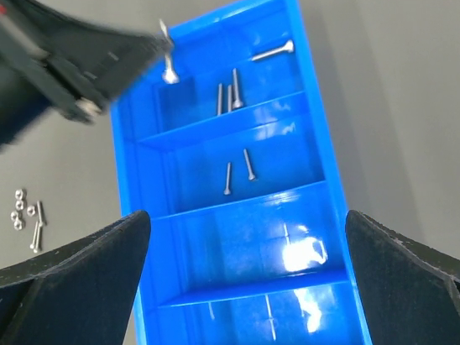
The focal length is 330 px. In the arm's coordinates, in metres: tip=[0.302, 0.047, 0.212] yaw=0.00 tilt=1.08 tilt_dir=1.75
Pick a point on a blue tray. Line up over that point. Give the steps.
Blue tray: at (248, 284)
Where the gripper would land: (309, 224)
Error right in the picture ≈ -0.063 m
Error up in the picture ≈ -0.061 m
Picture right, in the arm's axes = (cos(yaw), sin(yaw)) = (cos(0.00), sin(0.00)) = (1.000, 0.000)
Picture up, in the arm's axes = (-sin(yaw), cos(yaw)) = (0.000, 1.000)
Move = error right × picture right + error up × picture up = -0.063 × (1.000, 0.000) + (-0.061) × (0.000, 1.000) = (-0.063, -0.061) m
Goal = tip + move = (0.302, 0.047) + (-0.063, -0.061) = (0.239, -0.014) m
Length of the move = √((-0.063)² + (-0.061)²) = 0.088 m
Lined up already (within 0.02 m)? 0.088 ≥ 0.02, so no
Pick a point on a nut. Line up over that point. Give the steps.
Nut: at (32, 210)
Where the gripper would land: (309, 224)
Error right in the picture ≈ -0.380 m
Error up in the picture ≈ 0.018 m
Picture right, in the arm's axes = (cos(yaw), sin(yaw)) = (cos(0.00), sin(0.00)) = (1.000, 0.000)
Picture up, in the arm's axes = (-sin(yaw), cos(yaw)) = (0.000, 1.000)
Move = error right × picture right + error up × picture up = -0.380 × (1.000, 0.000) + 0.018 × (0.000, 1.000) = (-0.380, 0.018) m
Goal = tip + move = (0.302, 0.047) + (-0.380, 0.018) = (-0.078, 0.065) m
Length of the move = √((-0.380)² + 0.018²) = 0.380 m
Lined up already (within 0.02 m)? 0.380 ≥ 0.02, so no
